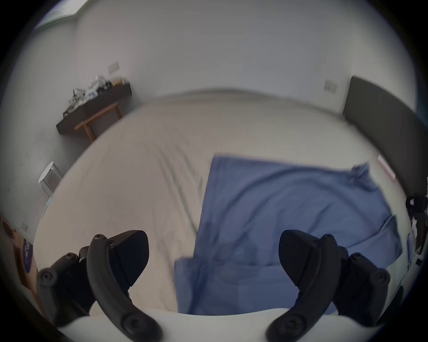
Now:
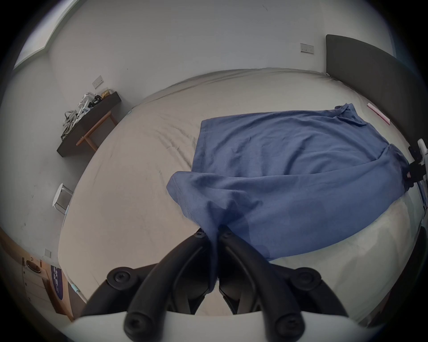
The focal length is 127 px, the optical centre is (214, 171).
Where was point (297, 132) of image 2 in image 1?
[315, 197]
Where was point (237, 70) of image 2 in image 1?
[257, 94]
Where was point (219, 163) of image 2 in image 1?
[227, 226]
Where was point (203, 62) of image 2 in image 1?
[225, 77]
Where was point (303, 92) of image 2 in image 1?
[323, 139]
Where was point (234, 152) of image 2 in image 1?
[247, 215]
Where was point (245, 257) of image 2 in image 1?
on the gripper
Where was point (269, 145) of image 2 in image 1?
[285, 213]
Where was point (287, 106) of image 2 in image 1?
[308, 158]
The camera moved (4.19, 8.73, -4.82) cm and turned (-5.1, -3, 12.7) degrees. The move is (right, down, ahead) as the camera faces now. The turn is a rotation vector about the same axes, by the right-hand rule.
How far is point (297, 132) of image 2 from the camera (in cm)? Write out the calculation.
Same point in image 1: (315, 197)
Lens distortion: too large to triangulate
Estimated depth ≈ 27.1 cm
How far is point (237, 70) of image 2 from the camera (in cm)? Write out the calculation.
Same point in image 1: (257, 94)
Lens distortion: too large to triangulate
Estimated depth ≈ 83.9 cm
